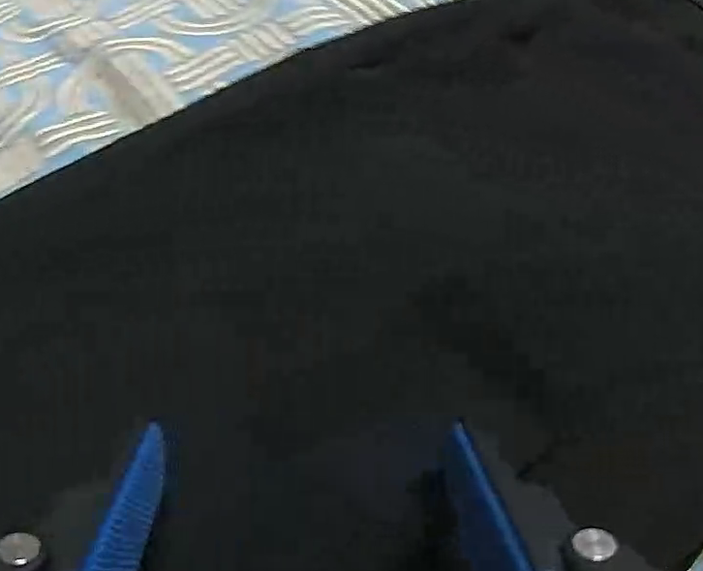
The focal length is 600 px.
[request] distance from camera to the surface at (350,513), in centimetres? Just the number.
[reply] 14.5
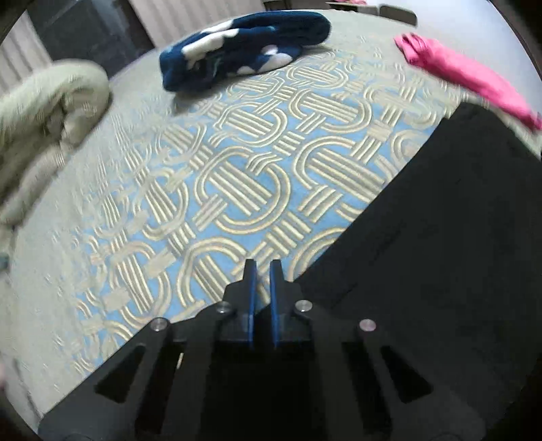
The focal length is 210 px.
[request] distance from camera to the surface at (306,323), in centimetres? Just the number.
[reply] 7.4
